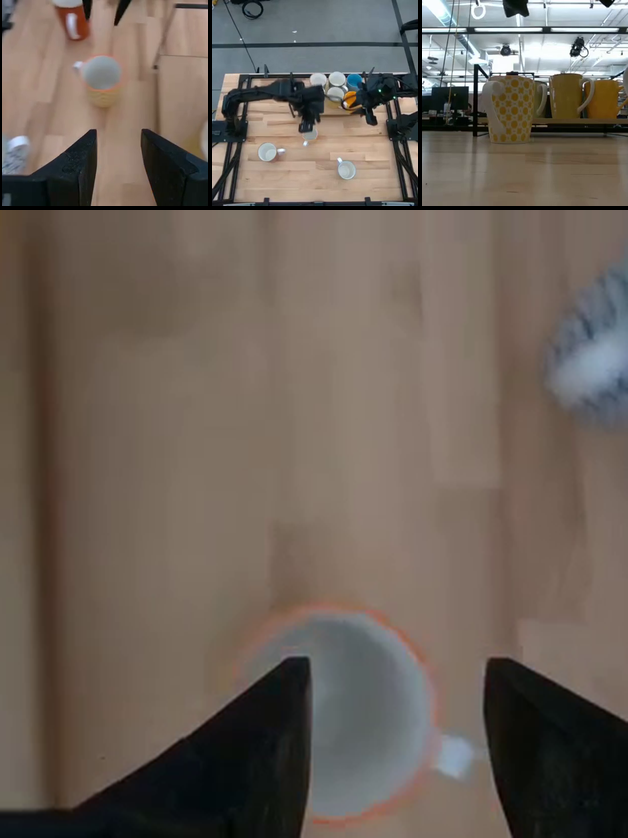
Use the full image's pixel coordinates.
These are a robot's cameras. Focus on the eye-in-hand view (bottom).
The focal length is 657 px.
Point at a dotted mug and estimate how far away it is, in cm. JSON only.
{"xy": [336, 713], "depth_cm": 29.8}
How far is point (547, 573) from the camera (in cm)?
38.3
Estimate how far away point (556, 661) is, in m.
0.381
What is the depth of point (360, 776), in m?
0.267
